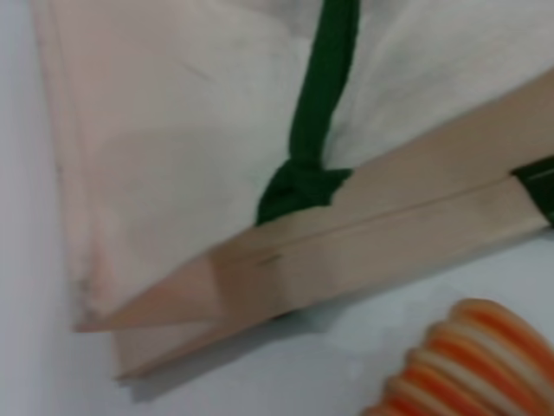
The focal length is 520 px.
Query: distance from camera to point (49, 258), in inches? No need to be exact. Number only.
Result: 10
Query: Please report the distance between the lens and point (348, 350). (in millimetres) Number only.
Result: 228
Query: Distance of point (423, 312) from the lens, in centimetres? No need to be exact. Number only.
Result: 24
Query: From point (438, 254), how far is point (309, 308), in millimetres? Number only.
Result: 65
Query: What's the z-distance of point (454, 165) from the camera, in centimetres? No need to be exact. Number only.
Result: 27
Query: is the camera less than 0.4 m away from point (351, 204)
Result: Yep.
